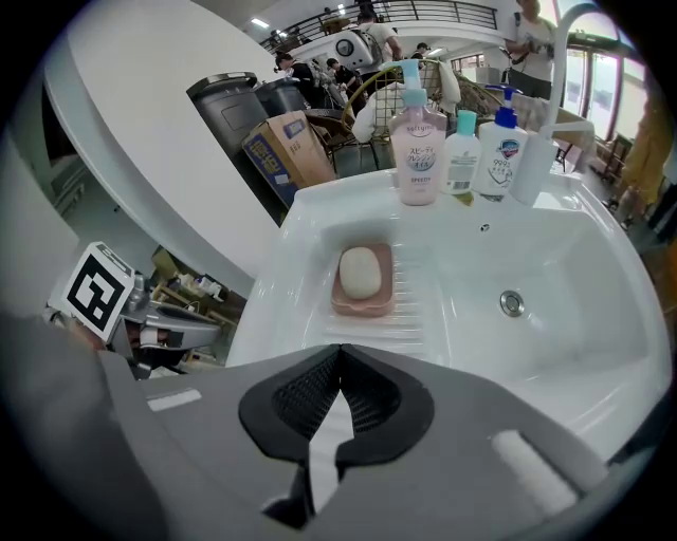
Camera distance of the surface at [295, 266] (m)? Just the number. 0.232
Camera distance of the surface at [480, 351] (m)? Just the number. 0.198
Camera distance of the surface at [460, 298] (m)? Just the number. 0.243
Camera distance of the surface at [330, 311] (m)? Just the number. 0.215
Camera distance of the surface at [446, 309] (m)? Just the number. 0.239
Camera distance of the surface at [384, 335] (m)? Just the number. 0.180
